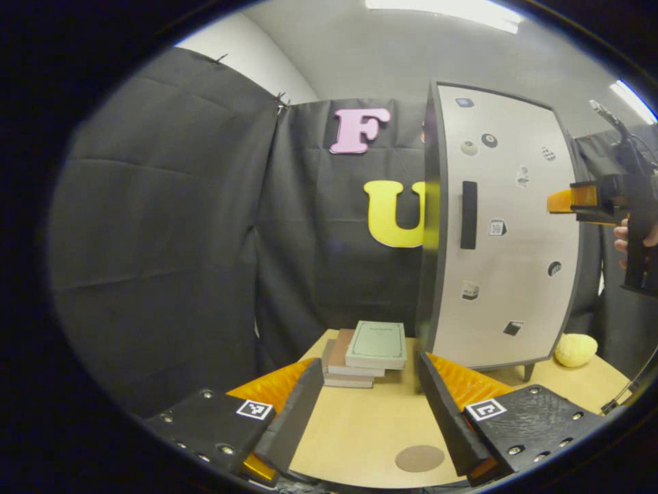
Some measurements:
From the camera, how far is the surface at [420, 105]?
It's about 932 millimeters away.
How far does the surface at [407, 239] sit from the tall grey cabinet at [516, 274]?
Straight line: 545 millimeters.
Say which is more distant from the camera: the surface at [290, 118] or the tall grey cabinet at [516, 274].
The surface at [290, 118] sits farther back.
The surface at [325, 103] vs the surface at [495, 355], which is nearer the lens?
Pretty sure it's the surface at [495, 355].
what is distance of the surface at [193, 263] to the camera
About 727 millimeters from the camera.
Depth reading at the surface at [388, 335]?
Estimated at 677 millimeters.
